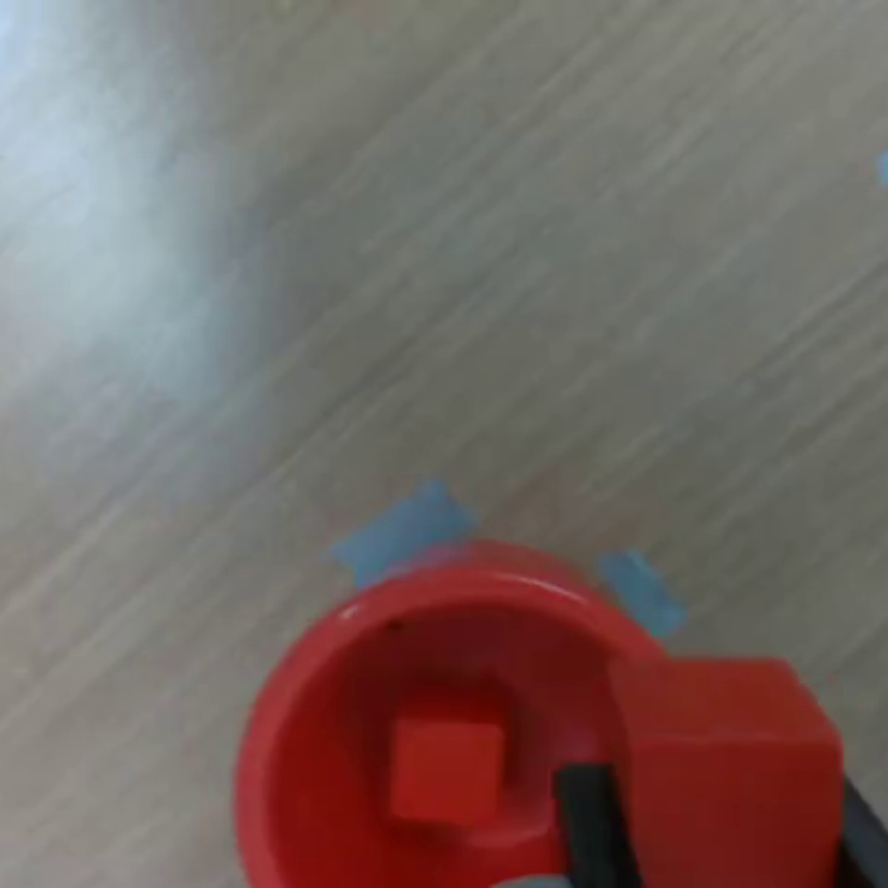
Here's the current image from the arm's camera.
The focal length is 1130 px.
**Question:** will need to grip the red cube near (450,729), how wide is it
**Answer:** 26mm

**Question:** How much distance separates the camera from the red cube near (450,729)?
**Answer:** 264mm

